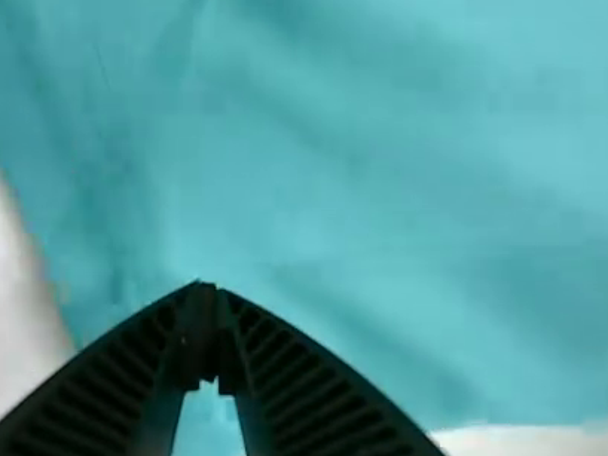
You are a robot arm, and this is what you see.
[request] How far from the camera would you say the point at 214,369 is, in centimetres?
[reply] I'd estimate 12.1 centimetres.
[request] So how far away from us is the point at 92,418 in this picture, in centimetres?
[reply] Looks like 9.2 centimetres.
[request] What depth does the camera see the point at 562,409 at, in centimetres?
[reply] I'd estimate 18.9 centimetres.
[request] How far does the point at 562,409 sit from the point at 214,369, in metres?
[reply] I'd say 0.112 metres.
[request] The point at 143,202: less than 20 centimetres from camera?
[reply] yes
